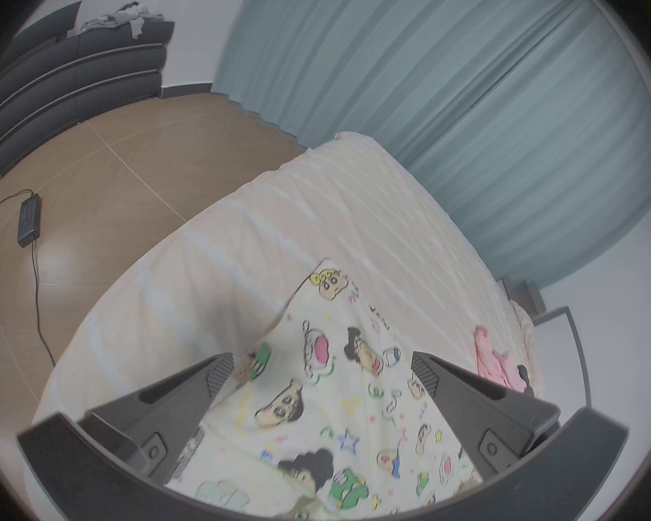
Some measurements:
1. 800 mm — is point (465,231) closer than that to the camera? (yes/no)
No.
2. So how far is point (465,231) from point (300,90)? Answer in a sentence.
It's about 1487 mm.
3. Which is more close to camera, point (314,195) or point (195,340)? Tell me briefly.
Point (195,340), I think.
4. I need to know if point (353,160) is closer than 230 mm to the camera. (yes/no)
No.
